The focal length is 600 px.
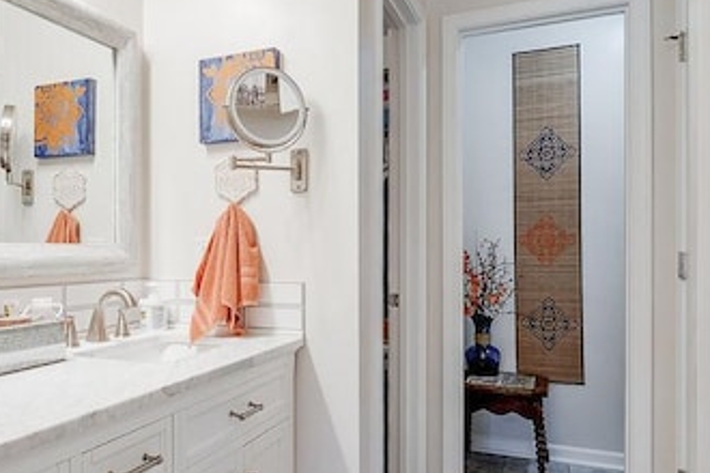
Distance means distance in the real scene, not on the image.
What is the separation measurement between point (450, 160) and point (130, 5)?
1.48 meters

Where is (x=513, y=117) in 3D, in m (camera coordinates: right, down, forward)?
(0.86, -0.66, 3.59)

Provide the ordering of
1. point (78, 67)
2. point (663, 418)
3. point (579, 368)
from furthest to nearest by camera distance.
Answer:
point (579, 368)
point (663, 418)
point (78, 67)

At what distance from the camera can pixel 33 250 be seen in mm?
1548

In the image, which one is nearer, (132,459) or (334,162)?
(132,459)

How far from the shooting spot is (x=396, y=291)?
2.64 meters

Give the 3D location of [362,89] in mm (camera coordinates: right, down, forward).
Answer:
(9, -439, 1845)

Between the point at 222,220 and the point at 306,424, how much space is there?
0.67 m

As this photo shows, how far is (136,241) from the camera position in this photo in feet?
6.29

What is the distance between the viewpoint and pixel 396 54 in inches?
107

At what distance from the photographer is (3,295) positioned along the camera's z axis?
146cm

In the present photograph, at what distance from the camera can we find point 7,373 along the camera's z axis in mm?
1201

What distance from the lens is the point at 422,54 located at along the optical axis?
2701mm

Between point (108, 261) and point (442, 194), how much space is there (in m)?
1.51

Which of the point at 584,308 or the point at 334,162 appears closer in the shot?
the point at 334,162

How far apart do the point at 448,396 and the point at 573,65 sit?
76.8 inches

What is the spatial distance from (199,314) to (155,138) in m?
0.65

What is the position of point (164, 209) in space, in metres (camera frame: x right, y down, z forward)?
(-0.65, -0.09, 1.96)

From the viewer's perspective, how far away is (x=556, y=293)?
3.50 metres

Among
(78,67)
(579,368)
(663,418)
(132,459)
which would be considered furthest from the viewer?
(579,368)

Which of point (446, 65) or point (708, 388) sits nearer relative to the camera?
point (708, 388)

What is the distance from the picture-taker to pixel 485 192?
3.62m

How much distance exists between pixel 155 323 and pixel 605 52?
2840 mm
